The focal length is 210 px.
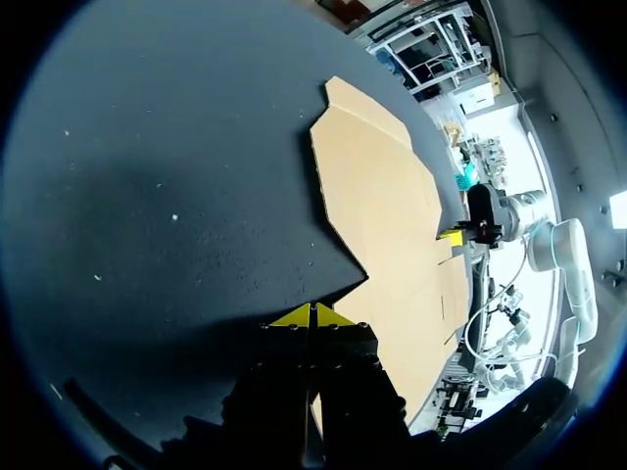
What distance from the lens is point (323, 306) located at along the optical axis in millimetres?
99

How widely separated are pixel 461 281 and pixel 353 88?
0.341 meters

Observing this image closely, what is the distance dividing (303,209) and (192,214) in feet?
0.193

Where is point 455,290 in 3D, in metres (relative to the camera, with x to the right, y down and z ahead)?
(0.236, 0.102, 0.281)

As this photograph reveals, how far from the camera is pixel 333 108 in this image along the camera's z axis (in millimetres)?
151

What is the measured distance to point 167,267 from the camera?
2.49 inches

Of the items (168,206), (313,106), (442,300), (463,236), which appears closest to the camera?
(168,206)

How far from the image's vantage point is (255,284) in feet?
0.285

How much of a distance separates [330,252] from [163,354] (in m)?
0.102

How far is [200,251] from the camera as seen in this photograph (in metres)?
0.074

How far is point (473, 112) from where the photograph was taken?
282.5cm

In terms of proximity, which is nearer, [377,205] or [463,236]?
[377,205]

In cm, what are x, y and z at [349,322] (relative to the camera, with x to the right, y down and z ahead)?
(1.5, 4.1, 8.4)

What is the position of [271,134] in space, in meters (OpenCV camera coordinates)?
(-0.025, -0.055, 0.108)

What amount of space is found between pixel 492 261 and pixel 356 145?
4.876 metres

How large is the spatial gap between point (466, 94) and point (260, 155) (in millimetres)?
4294

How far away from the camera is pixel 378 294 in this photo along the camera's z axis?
14.0 centimetres

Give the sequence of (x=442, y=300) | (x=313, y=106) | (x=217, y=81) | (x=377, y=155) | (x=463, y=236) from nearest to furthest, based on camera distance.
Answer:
1. (x=217, y=81)
2. (x=313, y=106)
3. (x=377, y=155)
4. (x=442, y=300)
5. (x=463, y=236)

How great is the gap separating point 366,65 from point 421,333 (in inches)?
15.92

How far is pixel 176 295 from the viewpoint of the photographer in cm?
6.4

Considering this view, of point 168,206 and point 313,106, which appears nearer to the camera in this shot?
point 168,206

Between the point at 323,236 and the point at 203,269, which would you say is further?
the point at 323,236

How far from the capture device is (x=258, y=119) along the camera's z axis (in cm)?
10.3
